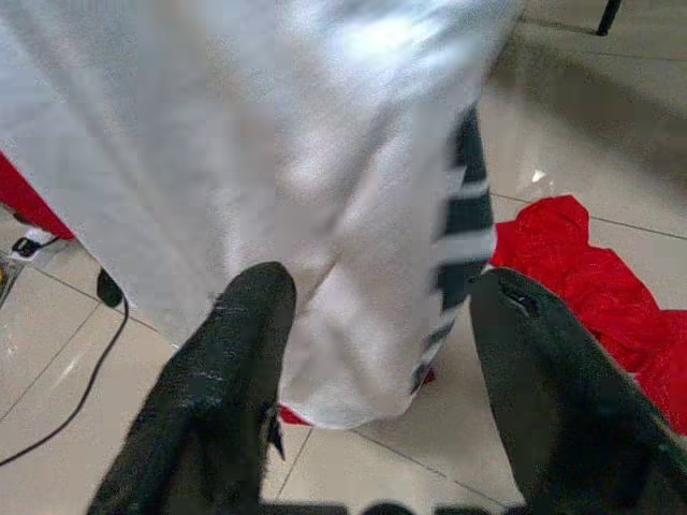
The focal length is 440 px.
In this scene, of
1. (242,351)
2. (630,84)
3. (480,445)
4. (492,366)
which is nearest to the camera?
(242,351)

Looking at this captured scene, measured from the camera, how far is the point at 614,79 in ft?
3.326

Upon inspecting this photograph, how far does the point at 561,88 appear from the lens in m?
1.024

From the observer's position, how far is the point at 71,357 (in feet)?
2.673

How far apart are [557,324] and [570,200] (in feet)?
2.899

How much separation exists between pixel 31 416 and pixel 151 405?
3.038 ft

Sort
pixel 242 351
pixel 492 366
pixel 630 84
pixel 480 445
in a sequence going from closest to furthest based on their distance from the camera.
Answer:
pixel 242 351 < pixel 492 366 < pixel 480 445 < pixel 630 84

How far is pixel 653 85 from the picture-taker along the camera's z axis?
99.2 cm

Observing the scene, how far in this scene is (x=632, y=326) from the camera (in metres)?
0.670

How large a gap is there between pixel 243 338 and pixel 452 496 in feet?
2.227

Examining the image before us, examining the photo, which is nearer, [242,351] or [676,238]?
[242,351]

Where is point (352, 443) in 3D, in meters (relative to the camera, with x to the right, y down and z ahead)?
(0.014, 0.296, 0.687)

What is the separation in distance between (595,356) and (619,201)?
951mm

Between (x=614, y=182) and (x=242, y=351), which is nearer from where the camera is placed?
(x=242, y=351)

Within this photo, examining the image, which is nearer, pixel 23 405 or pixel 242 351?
pixel 242 351

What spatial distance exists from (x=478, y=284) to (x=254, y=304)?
5.2 cm

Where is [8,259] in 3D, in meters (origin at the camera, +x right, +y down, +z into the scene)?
(-0.737, 0.001, 0.939)

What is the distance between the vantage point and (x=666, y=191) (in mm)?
851

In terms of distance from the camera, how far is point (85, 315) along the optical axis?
854 millimetres

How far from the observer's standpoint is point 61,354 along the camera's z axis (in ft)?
2.694

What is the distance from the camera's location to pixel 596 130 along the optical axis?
948 millimetres

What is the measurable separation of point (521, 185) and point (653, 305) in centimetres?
33.7

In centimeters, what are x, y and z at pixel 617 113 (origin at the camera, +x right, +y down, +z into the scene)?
(62.2, -33.1, 96.2)
